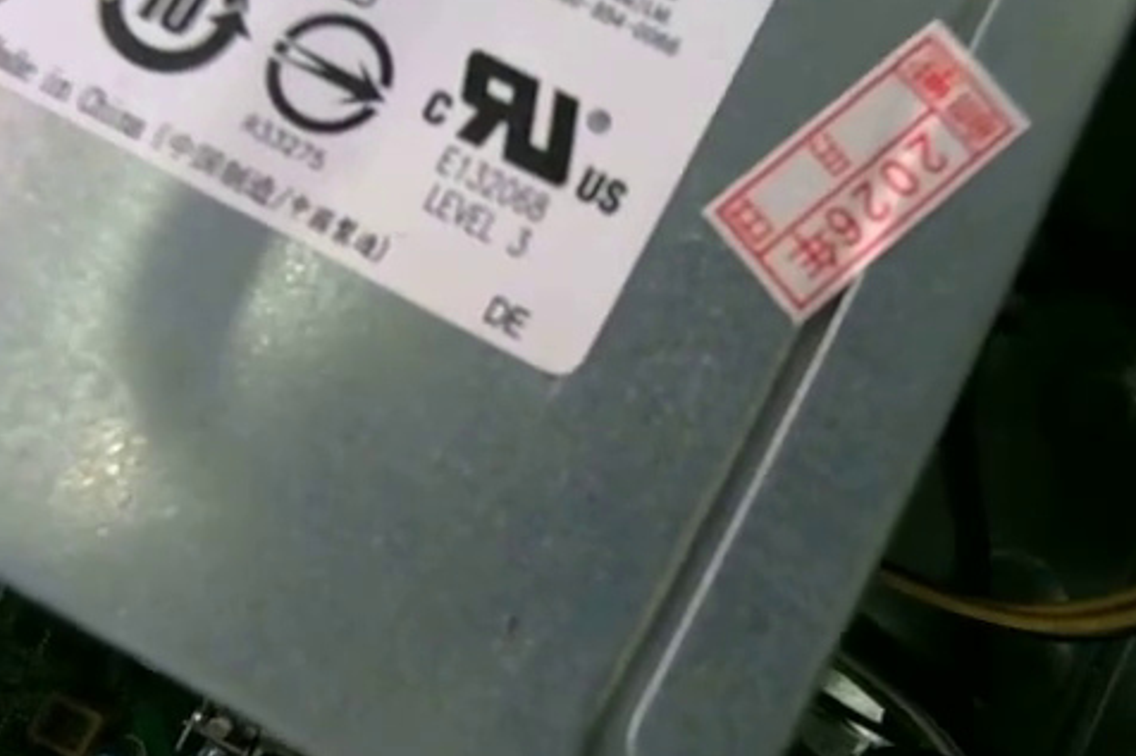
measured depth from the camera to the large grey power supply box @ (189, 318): 43 mm
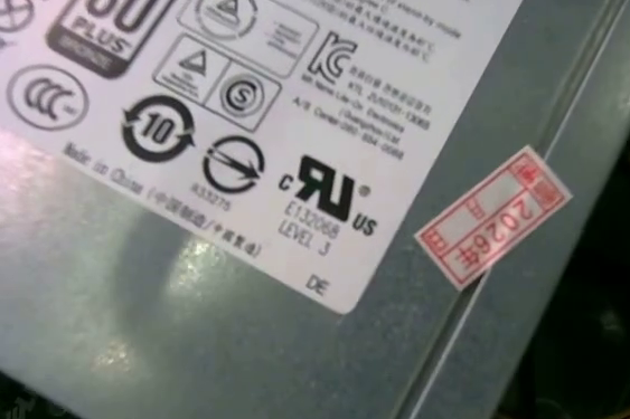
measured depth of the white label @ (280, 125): 44 mm
